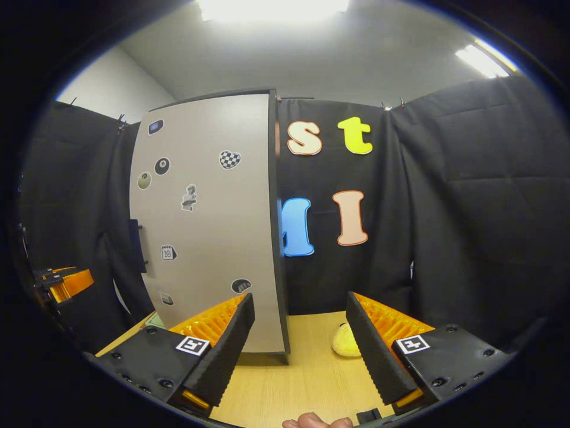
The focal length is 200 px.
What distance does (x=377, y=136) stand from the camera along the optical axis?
100.7cm

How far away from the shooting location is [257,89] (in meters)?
0.376

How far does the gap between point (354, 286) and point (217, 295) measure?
2.589 feet

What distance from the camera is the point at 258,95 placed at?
37.7 centimetres

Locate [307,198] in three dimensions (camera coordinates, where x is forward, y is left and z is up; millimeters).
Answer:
(919, -111, 88)

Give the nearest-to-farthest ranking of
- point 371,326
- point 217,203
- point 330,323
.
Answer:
point 371,326 < point 217,203 < point 330,323

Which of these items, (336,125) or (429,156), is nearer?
(429,156)

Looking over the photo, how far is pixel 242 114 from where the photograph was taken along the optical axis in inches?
14.70

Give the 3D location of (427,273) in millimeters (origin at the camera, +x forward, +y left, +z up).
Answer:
(654, -659, -315)

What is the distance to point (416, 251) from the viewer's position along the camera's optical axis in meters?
0.749

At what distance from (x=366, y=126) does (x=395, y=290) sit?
113.0 centimetres

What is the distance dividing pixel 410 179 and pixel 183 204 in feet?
3.362

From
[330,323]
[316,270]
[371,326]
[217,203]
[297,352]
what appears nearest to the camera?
[371,326]

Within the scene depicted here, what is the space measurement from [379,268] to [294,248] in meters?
0.490

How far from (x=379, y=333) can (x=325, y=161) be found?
975 mm

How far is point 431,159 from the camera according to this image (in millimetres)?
702

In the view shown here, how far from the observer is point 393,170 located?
93.3 centimetres

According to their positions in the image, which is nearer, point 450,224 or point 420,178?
point 450,224

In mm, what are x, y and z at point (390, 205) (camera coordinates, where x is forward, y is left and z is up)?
(918, -573, 57)

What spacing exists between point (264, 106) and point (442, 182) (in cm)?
82.8

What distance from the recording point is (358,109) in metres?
1.019

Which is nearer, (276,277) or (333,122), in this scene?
(276,277)

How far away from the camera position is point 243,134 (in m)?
0.374
